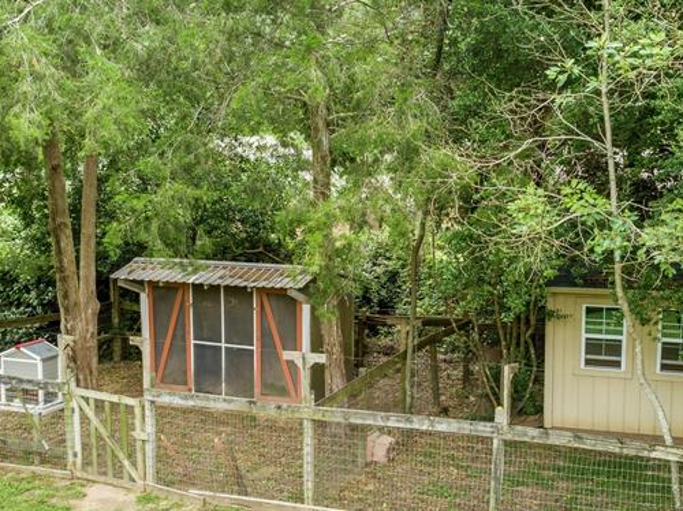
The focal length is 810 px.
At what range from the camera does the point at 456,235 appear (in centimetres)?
860

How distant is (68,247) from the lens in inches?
475

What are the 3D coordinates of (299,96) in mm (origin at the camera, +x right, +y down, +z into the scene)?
(-463, -1766, 9022)

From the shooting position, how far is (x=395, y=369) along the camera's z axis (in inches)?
438

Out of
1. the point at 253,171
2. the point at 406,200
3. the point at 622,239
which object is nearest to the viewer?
the point at 622,239

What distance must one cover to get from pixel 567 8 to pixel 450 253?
2986mm

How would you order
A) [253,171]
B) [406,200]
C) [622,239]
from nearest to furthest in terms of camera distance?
[622,239] < [406,200] < [253,171]

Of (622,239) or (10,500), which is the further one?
(10,500)

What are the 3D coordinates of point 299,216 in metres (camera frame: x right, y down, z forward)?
(-0.44, -0.41, 8.56)

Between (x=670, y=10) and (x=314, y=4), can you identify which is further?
(x=314, y=4)

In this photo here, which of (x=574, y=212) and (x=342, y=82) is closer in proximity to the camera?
(x=574, y=212)

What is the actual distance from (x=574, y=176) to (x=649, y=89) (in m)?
1.27

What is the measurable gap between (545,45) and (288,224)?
10.6 feet

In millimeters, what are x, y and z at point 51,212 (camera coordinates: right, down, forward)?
(-4292, -631, 11919)

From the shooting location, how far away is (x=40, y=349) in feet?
37.5

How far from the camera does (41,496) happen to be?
27.8 ft

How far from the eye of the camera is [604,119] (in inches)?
290

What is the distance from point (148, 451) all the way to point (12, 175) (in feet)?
21.9

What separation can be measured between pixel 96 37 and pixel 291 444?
5.38 meters

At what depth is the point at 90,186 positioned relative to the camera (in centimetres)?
1190

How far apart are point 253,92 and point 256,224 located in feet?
20.3

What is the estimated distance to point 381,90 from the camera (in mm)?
8602

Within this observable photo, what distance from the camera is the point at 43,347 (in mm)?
11480
